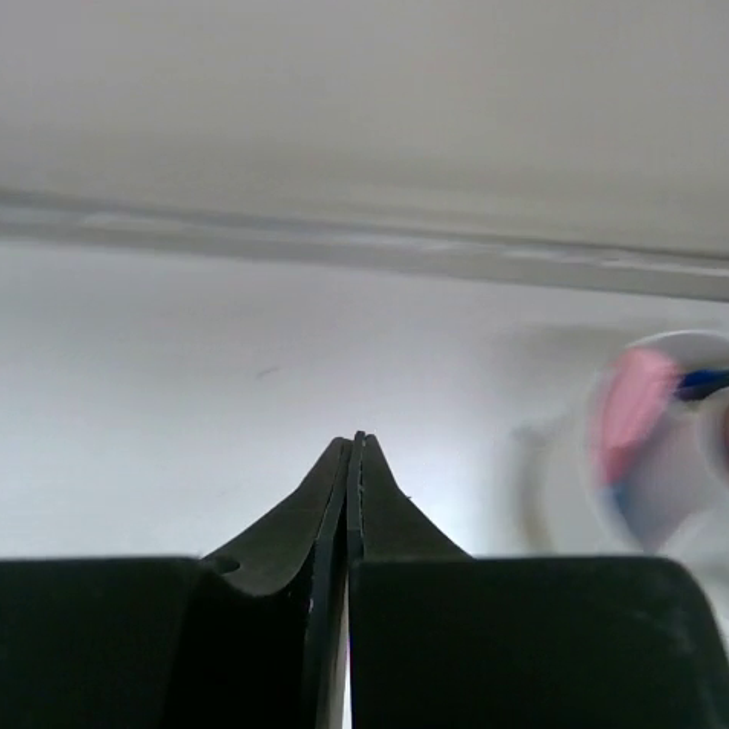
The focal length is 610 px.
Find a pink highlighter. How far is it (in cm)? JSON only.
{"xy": [644, 382], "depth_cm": 27.3}
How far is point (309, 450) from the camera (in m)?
0.347
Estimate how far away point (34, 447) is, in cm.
32.8
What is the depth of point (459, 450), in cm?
35.9
